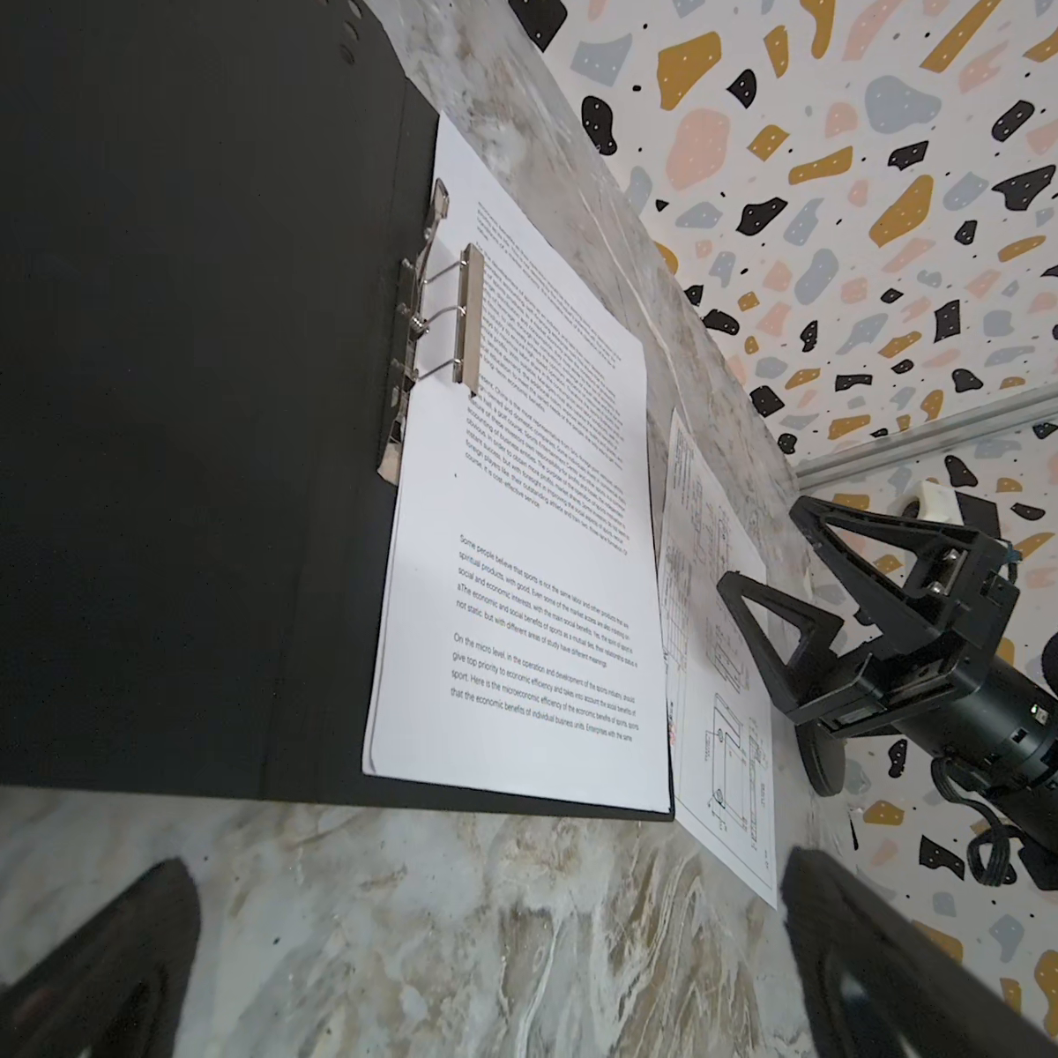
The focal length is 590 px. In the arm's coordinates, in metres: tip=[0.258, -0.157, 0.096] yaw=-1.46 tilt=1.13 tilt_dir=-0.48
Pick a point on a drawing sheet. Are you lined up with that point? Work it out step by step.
Drawing sheet: pixel (718, 699)
Going straight down, the gripper lands at: (228, 870)
Gap right in the picture ≈ 0.356 m
Gap up in the picture ≈ 0.080 m
Picture right, in the arm's axes = (cos(yaw), sin(yaw)) = (cos(-1.46), sin(-1.46)) = (0.111, -0.994)
Picture up, in the arm's axes = (-sin(yaw), cos(yaw)) = (0.994, 0.111)
Move = gap right × picture right + gap up × picture up = 0.356 × (0.111, -0.994) + 0.080 × (0.994, 0.111) = (0.119, -0.345) m
Goal = tip + move = (0.258, -0.157) + (0.119, -0.345) = (0.377, -0.502) m
Distance to move = √(0.119² + (-0.345)²) = 0.365 m
Lined up (within 0.02 m)? 0.365 ≥ 0.02, so no
